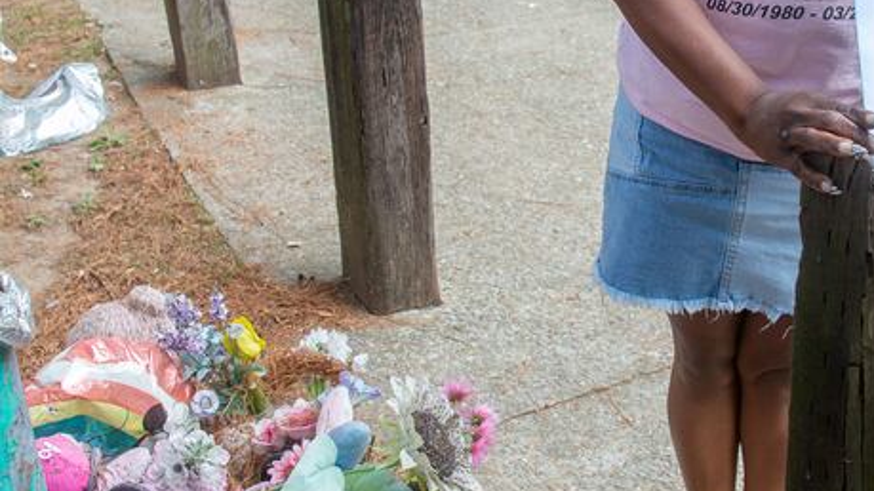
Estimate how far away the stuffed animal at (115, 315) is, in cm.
267.0
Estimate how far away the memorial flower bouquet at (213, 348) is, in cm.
251.0
